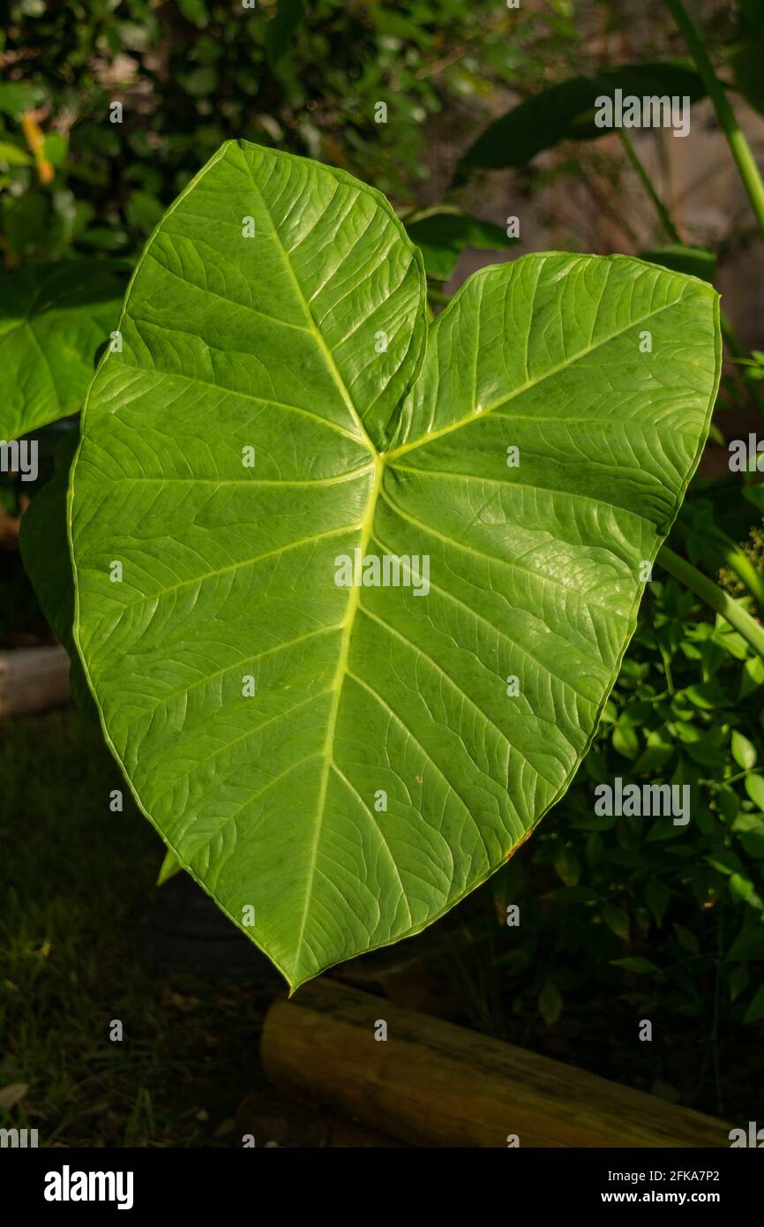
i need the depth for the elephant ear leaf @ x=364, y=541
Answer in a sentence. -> It's roughly 1.38 meters from the lens.
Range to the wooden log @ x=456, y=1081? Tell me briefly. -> 1.72 meters.
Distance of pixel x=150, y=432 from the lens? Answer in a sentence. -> It's about 1.37 meters away.
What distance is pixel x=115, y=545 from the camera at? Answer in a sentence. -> The camera is 1.34 meters from pixel x=115, y=545.
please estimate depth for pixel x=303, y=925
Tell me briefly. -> 1.27 meters from the camera.
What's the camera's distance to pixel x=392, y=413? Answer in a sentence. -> I'd estimate 1.39 meters.
